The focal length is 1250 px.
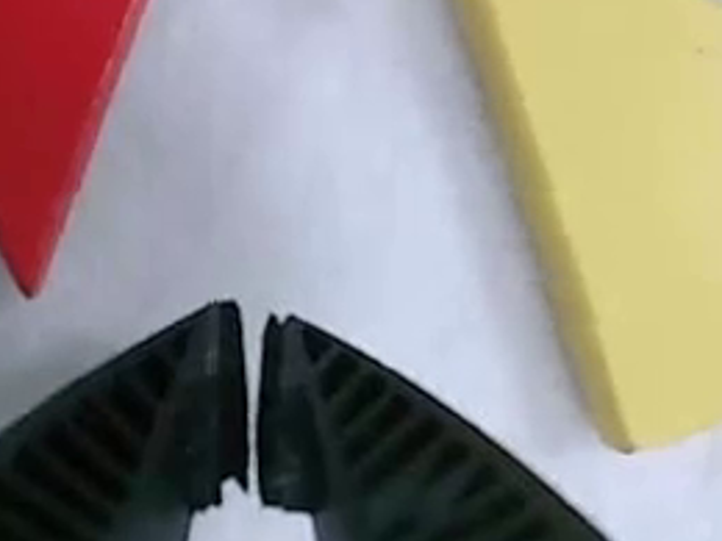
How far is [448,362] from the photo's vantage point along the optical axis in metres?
0.15

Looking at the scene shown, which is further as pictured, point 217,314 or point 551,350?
point 551,350

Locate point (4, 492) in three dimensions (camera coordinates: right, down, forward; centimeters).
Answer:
(-3.0, 1.8, 10.5)

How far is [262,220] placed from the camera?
145 millimetres

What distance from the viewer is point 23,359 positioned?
0.14 meters

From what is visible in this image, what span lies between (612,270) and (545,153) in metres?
0.02

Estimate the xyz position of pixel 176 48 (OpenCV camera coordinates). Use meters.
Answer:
(-0.021, -0.026, 0.142)

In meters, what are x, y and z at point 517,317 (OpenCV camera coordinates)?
(0.019, 0.006, 0.151)

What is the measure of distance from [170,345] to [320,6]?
0.149 ft

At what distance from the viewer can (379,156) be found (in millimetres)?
147

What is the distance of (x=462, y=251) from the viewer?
0.15m

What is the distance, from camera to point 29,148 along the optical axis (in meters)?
0.13

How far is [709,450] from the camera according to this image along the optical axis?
0.16 meters

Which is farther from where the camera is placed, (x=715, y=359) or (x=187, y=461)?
(x=715, y=359)

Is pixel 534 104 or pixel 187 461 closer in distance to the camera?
pixel 187 461

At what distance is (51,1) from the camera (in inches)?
5.14

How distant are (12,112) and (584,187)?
2.53 inches

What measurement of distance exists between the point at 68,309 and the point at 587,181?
2.40 inches

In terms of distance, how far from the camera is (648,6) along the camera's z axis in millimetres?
144

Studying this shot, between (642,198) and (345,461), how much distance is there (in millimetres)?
55

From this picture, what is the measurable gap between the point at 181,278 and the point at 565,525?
5.8 centimetres
